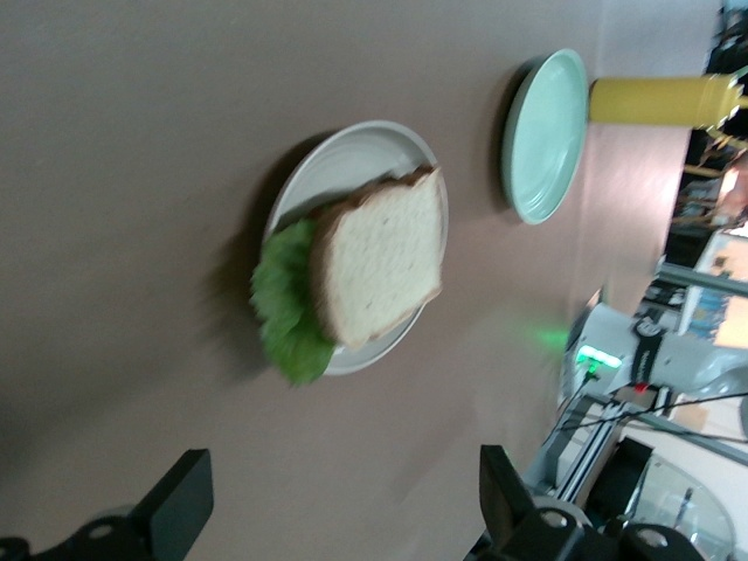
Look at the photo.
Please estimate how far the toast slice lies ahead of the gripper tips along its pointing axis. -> 0.159 m.
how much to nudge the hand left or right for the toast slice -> 0.009 m right.
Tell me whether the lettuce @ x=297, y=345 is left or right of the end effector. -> Left.
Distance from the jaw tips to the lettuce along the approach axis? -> 0.137 m.
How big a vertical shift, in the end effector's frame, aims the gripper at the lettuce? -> 0.011 m up.
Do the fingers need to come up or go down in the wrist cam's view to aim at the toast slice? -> Up.
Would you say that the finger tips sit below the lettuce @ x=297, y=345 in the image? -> Yes.
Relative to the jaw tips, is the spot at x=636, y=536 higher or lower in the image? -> Lower.
